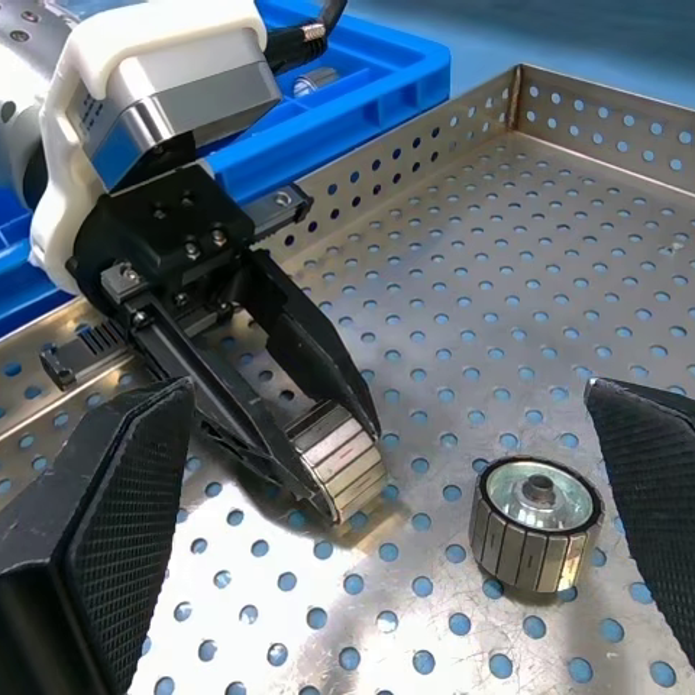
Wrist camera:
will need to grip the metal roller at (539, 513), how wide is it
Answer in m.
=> Around 0.033 m
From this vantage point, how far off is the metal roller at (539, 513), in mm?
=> Around 154 mm
